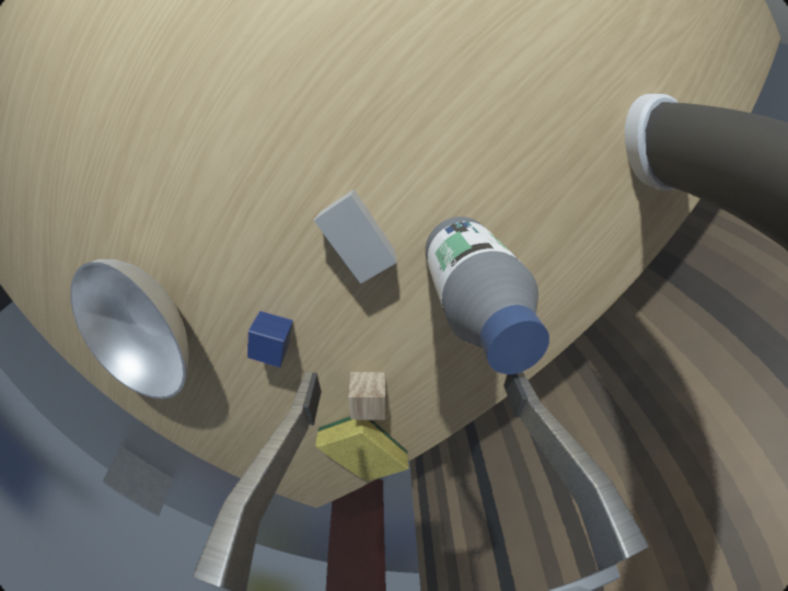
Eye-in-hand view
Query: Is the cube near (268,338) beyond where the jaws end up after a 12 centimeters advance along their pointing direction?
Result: No.
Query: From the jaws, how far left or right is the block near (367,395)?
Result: Left: 3 centimeters.
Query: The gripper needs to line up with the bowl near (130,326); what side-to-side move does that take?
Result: Left: 30 centimeters.
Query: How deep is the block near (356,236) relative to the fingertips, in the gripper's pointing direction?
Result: 8 centimeters.
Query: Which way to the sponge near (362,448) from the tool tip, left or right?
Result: Left.
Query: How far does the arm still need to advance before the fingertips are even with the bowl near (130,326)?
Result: 10 centimeters.
